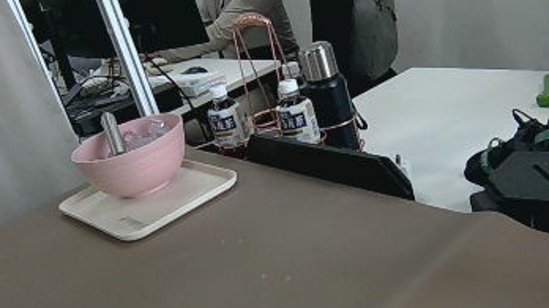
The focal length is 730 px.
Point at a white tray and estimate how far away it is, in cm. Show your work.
Pixel: (123, 217)
Opposite edges: (82, 221), (236, 178)
Size in the image = sqrt((236 - 82)^2 + (221 - 178)^2) = 160 px
True size ≈ 26.9 cm
Distance = focal length * true size / size in the image = 730 * 26.9 / 160 = 122.7 cm
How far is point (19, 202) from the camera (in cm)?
197.5
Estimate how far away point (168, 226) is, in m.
1.115
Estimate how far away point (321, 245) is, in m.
0.908
